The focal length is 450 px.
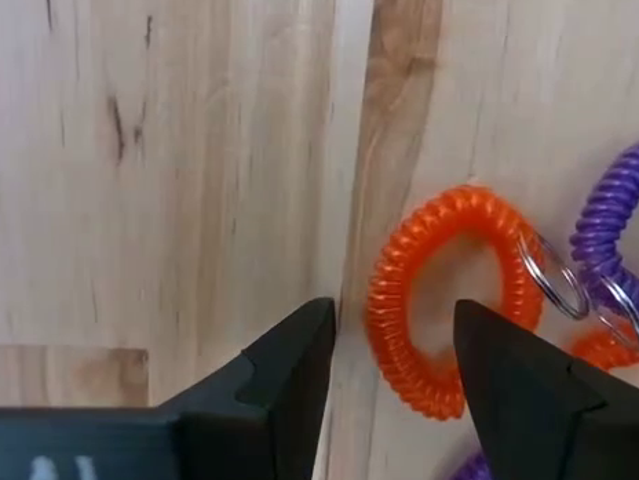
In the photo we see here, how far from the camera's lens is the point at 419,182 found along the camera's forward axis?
0.341ft

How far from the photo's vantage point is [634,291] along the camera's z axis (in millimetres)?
104

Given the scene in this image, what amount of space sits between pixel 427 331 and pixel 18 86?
10.6 cm

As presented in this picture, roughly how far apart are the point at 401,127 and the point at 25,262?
0.09m

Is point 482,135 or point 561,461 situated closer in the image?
point 561,461

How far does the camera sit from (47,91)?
9.7cm

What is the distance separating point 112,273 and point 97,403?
3.3 centimetres

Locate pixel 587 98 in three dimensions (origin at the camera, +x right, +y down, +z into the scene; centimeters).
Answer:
(6.5, -3.4, 10.2)

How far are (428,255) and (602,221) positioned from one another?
0.04 m

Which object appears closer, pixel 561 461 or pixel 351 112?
pixel 561 461

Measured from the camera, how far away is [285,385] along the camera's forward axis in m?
0.06

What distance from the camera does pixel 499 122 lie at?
0.10 meters

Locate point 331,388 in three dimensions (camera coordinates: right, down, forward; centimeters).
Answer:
(0.3, 3.8, 11.5)

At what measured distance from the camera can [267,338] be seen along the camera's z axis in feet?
0.27

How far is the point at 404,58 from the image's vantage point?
98 mm

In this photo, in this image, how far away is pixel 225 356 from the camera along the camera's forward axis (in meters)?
0.11

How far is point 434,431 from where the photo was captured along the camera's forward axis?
0.12 meters

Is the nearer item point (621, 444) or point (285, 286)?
point (621, 444)

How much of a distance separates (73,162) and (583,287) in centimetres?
12.3

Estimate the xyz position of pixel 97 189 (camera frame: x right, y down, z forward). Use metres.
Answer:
(-0.048, -0.011, 0.102)
